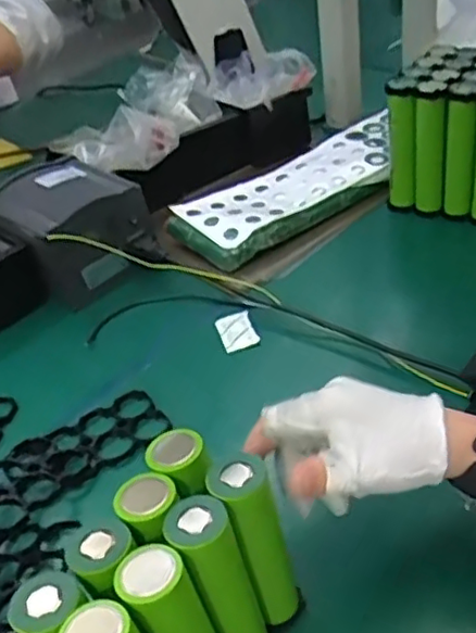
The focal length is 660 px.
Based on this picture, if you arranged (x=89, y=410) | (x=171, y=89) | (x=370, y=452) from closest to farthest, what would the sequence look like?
1. (x=370, y=452)
2. (x=89, y=410)
3. (x=171, y=89)

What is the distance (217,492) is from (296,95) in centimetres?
67.3

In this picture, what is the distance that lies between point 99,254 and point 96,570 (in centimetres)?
46.1

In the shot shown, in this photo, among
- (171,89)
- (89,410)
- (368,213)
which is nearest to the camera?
(89,410)

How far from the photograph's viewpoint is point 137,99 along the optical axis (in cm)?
96.2

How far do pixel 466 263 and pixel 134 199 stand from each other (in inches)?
13.98

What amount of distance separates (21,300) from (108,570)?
498 mm

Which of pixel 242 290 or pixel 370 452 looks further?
pixel 242 290

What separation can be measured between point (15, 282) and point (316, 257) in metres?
0.322

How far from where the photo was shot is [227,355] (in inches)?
25.69

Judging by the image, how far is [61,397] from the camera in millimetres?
648

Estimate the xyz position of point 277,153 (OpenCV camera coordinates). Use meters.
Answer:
(0.058, -0.210, 0.942)

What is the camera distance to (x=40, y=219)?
71.2 cm

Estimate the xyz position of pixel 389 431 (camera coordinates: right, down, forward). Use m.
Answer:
(0.085, 0.065, 0.358)

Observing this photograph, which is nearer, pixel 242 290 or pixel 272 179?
pixel 242 290

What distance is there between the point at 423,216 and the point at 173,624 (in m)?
0.567

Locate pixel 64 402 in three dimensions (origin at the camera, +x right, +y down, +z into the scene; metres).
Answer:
(-0.162, 0.085, 0.644)

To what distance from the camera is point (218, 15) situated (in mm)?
993

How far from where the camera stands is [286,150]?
3.098 feet

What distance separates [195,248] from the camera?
0.778 meters

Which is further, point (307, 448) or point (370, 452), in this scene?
point (307, 448)

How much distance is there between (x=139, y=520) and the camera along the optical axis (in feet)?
1.093

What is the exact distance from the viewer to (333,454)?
0.351 metres
